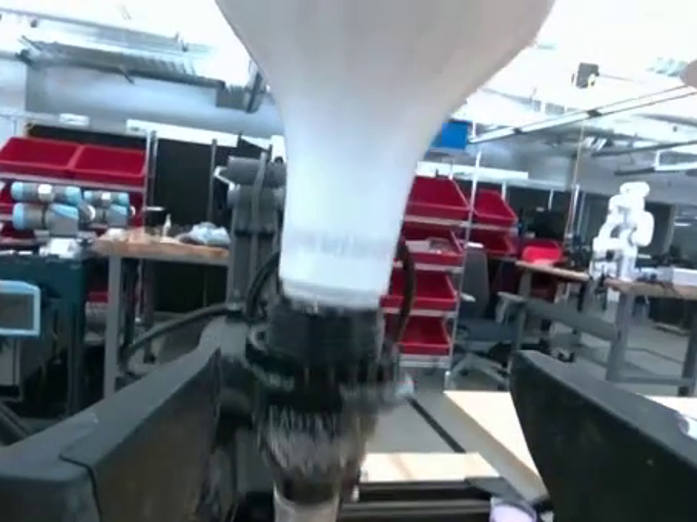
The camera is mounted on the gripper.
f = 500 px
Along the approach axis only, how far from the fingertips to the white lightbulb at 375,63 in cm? The along-axis distance from the fingertips to the white lightbulb at 375,63 works out to 3.1 cm.
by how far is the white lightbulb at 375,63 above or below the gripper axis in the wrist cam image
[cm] Relative to where the jaws point in the wrist view, the white lightbulb at 375,63 is 6.2 cm up.
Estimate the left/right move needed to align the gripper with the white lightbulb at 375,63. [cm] The side offset from the fingertips to the white lightbulb at 375,63 works out to 0.2 cm right.
